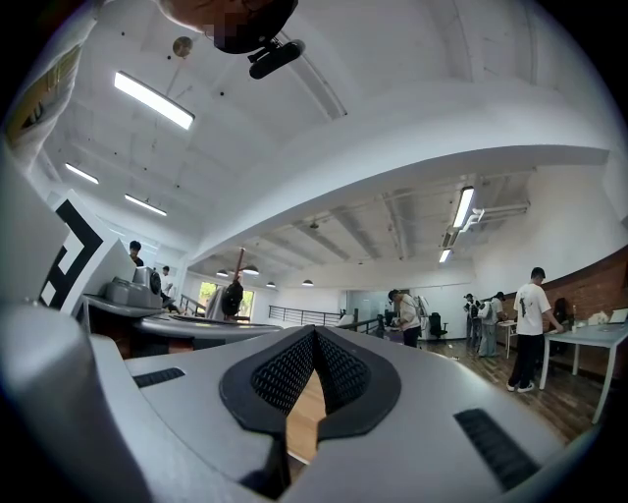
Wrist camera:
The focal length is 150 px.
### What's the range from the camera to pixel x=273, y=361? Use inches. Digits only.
2.6

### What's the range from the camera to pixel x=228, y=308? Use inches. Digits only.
39.9

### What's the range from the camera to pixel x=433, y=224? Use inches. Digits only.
125.9

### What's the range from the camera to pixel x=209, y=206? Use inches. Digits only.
143.3

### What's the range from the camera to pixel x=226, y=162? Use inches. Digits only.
93.6

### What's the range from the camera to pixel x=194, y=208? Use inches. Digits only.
145.5

